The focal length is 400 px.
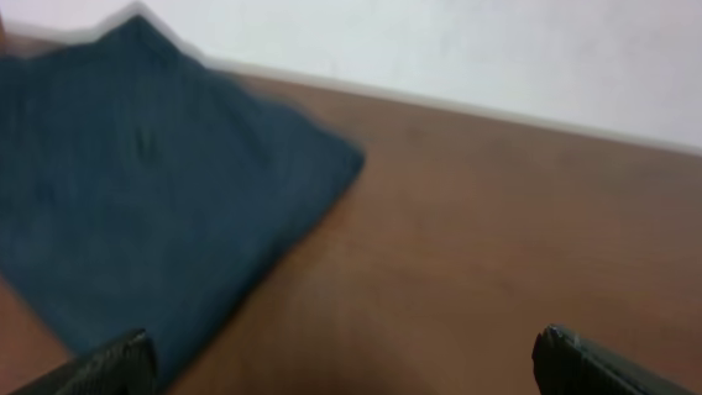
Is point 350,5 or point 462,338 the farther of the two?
point 350,5

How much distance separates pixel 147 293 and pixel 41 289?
5.3 centimetres

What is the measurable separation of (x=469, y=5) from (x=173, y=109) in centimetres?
39.9

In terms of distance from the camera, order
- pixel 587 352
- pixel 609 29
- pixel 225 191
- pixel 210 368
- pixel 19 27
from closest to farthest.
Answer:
pixel 587 352, pixel 210 368, pixel 225 191, pixel 609 29, pixel 19 27

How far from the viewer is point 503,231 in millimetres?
380

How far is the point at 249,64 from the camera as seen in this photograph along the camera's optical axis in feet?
1.903

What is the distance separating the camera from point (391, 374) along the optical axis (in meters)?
0.248

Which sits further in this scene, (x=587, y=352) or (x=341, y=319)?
(x=341, y=319)

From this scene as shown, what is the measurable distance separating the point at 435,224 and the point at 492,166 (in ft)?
0.479

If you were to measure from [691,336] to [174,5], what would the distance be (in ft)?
2.175

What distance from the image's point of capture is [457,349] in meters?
0.269

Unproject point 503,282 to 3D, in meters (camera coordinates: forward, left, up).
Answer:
(0.327, -0.124, -0.069)

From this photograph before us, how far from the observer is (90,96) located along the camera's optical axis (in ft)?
0.903

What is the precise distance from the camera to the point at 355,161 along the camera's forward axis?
0.375 metres

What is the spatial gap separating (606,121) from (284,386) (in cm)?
59.0

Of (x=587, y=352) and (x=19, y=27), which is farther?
(x=19, y=27)

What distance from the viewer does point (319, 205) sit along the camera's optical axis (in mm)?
323

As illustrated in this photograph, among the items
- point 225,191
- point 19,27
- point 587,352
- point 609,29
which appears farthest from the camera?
point 19,27

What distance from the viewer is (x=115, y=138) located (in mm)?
255

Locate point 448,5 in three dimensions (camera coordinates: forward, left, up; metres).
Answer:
(0.514, -0.123, 0.244)

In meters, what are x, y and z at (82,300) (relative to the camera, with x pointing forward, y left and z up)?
(0.204, 0.140, -0.054)

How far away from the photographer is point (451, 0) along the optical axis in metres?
0.510

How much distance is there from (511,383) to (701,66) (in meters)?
0.542
